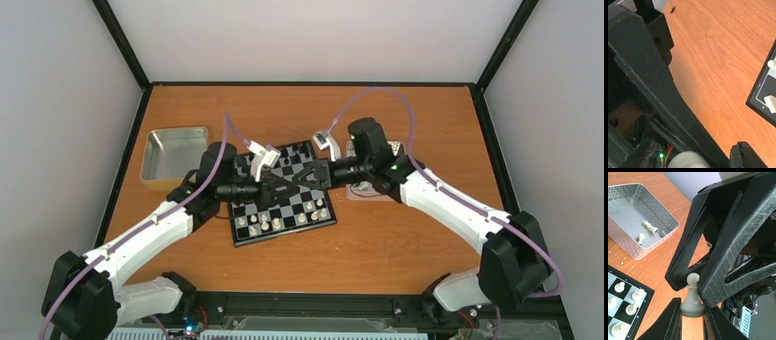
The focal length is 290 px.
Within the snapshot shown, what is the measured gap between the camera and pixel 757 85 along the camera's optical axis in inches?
13.74

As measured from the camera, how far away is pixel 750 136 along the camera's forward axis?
0.36 m

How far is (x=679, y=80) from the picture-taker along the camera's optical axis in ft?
1.71

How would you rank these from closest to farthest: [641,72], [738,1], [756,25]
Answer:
[641,72]
[756,25]
[738,1]

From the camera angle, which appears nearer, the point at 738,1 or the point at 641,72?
the point at 641,72

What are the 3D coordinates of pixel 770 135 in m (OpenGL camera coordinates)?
(0.090, -0.058, -0.340)

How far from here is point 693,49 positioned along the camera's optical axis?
502 millimetres

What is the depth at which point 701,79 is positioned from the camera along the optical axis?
1.533ft

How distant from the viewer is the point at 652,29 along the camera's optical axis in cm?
16.3

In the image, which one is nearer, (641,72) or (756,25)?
(641,72)

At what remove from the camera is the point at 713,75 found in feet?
1.46

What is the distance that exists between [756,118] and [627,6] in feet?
0.84

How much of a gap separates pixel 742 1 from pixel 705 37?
0.09 meters

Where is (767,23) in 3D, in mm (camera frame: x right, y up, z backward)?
(100, 80, -375)

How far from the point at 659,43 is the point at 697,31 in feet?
1.12

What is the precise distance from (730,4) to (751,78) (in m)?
0.14

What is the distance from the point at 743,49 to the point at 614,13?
29.7cm

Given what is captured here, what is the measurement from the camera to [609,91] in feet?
0.51

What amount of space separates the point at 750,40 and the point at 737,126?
0.384 feet

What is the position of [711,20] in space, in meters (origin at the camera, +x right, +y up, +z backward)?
(0.032, 0.106, -0.479)

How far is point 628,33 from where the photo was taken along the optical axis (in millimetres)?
121

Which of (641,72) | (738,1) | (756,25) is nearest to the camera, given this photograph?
(641,72)
